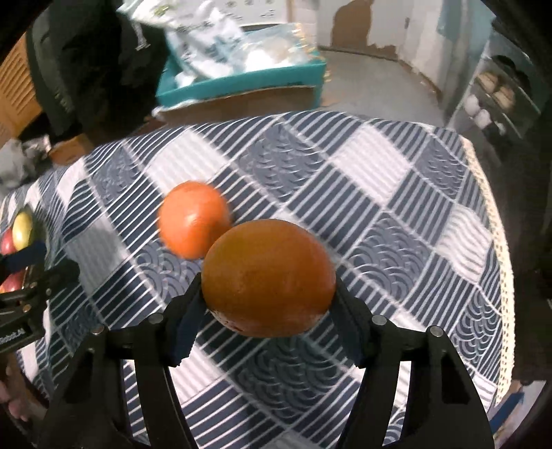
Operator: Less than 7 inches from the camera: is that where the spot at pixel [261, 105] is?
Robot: No.
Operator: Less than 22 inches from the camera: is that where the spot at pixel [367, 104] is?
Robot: No.
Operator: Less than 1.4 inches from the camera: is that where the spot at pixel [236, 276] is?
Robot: No.
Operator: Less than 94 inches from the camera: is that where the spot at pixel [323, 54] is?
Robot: Yes.
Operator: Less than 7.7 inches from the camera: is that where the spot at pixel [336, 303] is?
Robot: Yes.
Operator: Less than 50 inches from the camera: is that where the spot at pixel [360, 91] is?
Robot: Yes.
